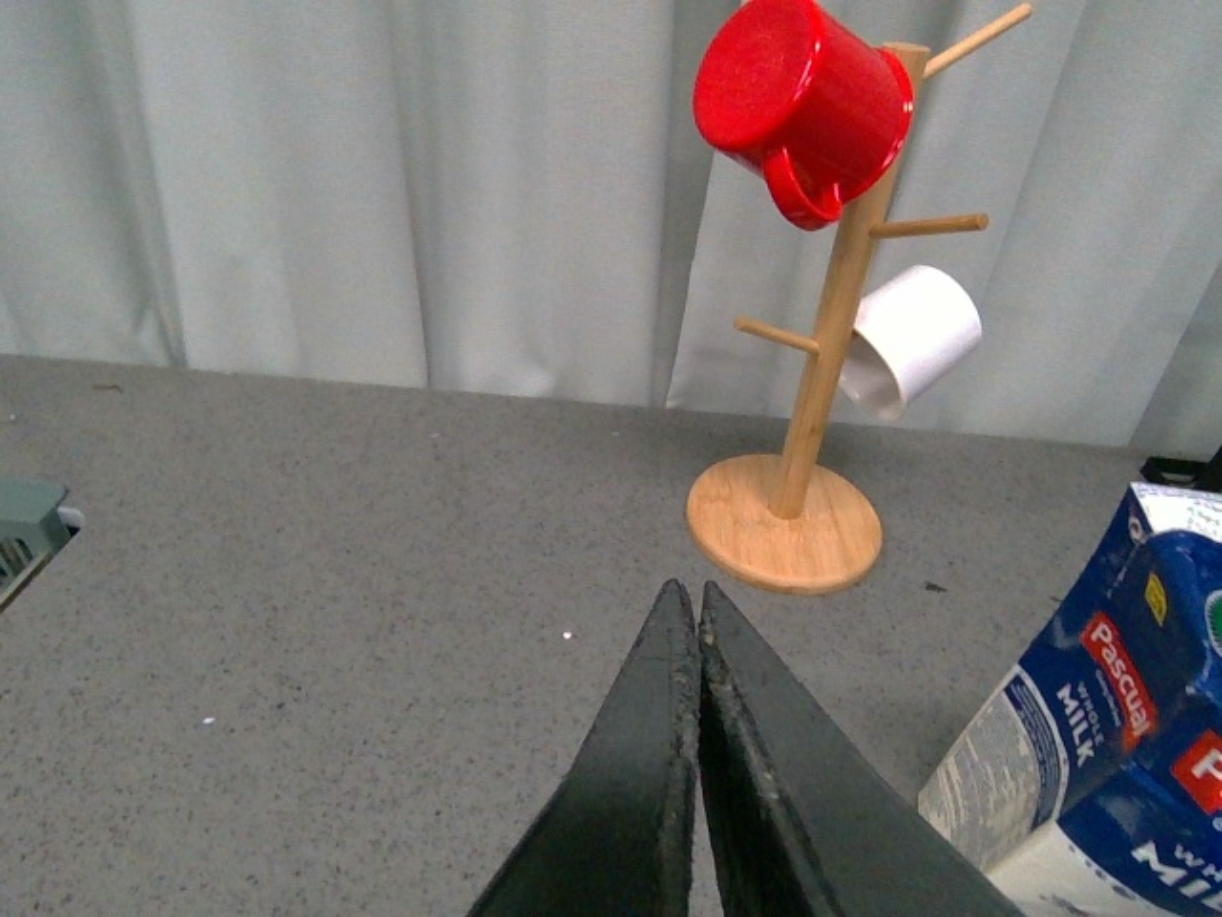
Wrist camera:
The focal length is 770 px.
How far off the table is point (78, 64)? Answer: 22.0 centimeters.
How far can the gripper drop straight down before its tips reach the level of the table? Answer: 25.5 centimeters.
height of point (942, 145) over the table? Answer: 21.9 centimeters.
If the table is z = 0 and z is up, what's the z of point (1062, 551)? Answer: 0.0 centimeters.
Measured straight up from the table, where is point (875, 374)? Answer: 10.7 centimeters.
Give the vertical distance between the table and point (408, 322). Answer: 5.8 centimeters.
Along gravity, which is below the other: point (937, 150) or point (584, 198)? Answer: Point (584, 198).
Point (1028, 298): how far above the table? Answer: 11.7 centimeters.
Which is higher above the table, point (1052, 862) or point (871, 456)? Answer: Point (1052, 862).
